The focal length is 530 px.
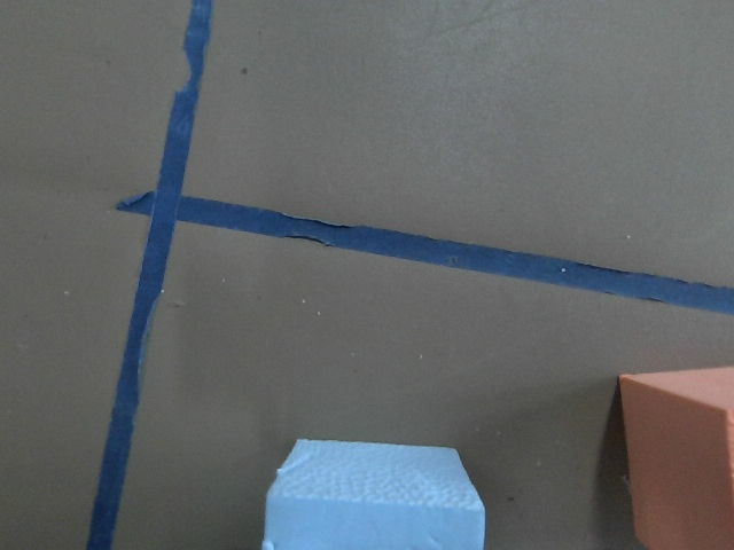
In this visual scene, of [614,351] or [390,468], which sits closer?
[390,468]

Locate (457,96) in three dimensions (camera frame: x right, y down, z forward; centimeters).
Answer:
(3.4, -6.8, 20.3)

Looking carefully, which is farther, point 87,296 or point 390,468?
point 87,296

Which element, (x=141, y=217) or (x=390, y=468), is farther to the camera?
(x=141, y=217)

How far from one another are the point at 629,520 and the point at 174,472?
17.0 centimetres

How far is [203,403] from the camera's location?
201mm

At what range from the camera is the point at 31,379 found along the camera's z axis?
203mm

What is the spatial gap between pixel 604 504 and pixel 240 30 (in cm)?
22.7

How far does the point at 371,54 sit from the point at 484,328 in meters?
0.114

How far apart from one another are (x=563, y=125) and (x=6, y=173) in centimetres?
21.6

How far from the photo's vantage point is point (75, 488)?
0.659 feet

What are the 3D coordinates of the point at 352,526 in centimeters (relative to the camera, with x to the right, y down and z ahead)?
(-0.4, 6.7, 14.0)

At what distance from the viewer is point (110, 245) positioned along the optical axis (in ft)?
0.670

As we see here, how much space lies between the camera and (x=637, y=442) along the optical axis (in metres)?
0.187

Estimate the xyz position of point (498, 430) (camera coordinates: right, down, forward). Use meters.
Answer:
(0.049, 0.059, 0.198)

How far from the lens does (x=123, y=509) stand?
0.657ft

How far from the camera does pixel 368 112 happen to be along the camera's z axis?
0.204 m

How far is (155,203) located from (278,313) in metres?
0.064

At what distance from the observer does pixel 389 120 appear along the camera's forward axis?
20.3 cm

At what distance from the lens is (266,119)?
0.671 ft

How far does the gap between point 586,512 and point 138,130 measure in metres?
0.223
